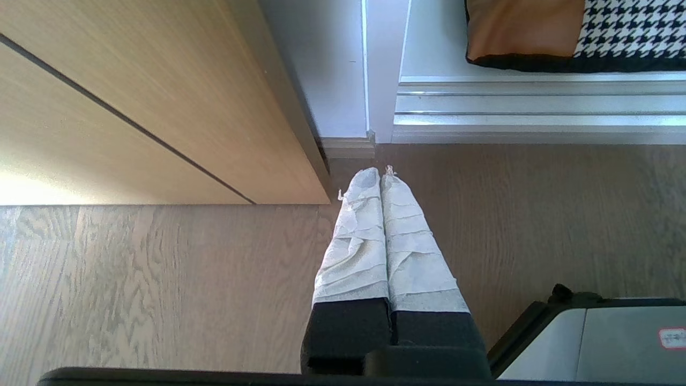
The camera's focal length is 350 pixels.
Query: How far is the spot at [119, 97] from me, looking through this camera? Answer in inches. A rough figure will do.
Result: 12 inches
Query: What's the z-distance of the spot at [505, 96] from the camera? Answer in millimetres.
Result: 678 millimetres
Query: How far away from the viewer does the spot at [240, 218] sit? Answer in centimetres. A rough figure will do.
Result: 72 centimetres
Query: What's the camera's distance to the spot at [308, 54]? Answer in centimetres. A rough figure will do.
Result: 43 centimetres
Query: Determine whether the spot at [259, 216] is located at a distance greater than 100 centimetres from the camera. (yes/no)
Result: no
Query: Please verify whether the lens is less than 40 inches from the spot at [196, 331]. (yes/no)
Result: yes
